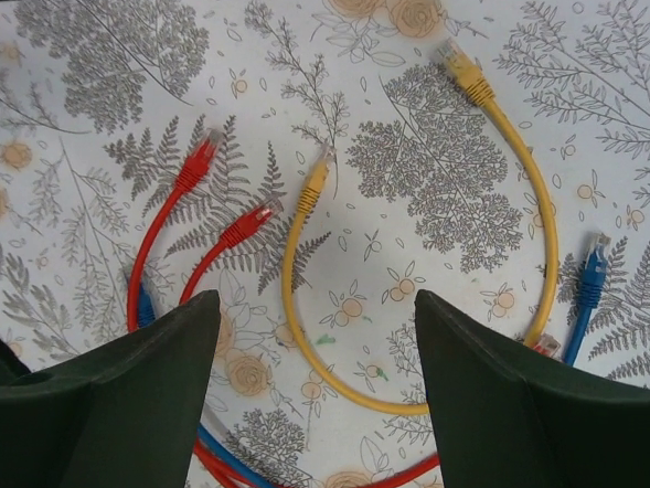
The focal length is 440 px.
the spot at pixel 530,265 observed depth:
26.4 cm.
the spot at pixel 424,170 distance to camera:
26.6 cm.
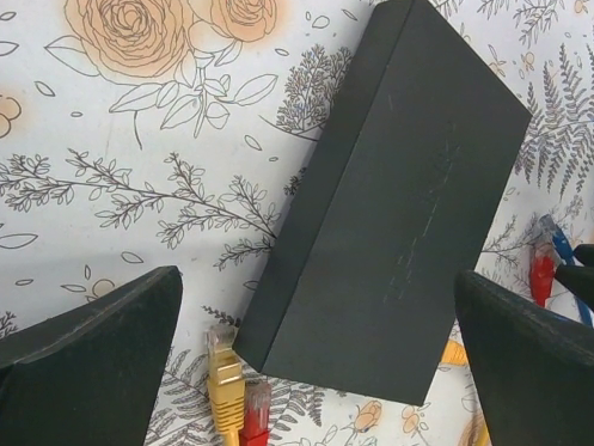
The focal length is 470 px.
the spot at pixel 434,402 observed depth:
28.4 cm.
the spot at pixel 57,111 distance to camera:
14.9 cm.
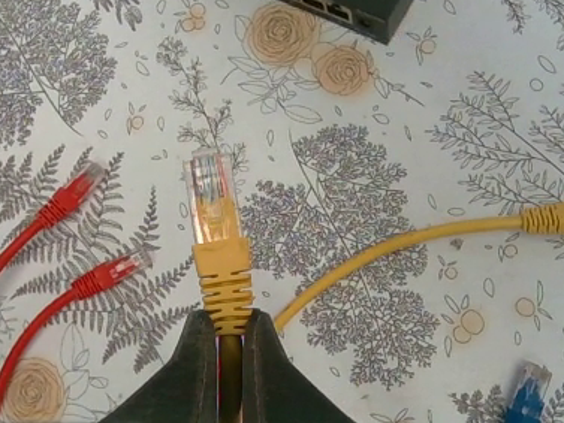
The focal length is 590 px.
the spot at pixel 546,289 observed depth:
27.3 cm.
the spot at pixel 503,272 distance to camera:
27.7 cm.
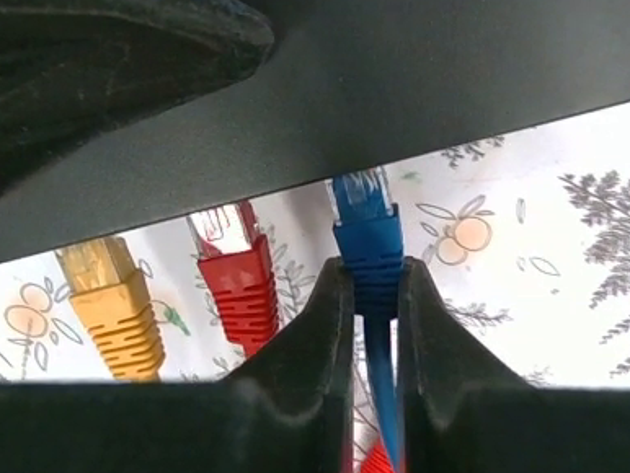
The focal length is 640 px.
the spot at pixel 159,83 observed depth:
8.7 cm.
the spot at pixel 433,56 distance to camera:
10.9 cm.
